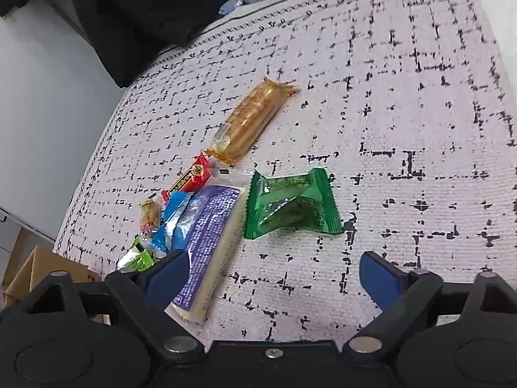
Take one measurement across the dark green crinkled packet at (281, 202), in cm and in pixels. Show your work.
Actual size ≈ 5.9 cm
Opposite edges: (246, 205), (334, 200)
Size in pixels = sqrt((334 - 246)^2 + (205 - 200)^2) = 88 px
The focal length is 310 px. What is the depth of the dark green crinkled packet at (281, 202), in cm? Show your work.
Depth = focal length * actual size / size in pixels = 310 * 5.9 / 88 = 20.8 cm
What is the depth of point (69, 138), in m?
1.27
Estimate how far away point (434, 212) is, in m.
0.17
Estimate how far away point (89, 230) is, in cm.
41.9
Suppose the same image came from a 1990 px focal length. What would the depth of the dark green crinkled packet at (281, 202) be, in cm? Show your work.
Depth = focal length * actual size / size in pixels = 1990 * 5.9 / 88 = 133.4 cm
